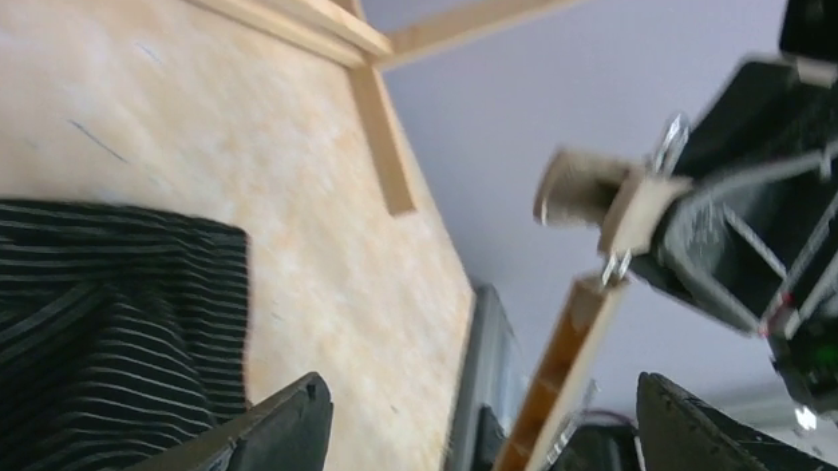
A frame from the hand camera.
Teleop check — nudging the hand 8.4 cm forward, would it still be short of the striped cloth located at (78, 301)?
No.
My fingers vs the striped cloth located at (78, 301): how far apart, left to right (cm)?
12.9 cm to the left.
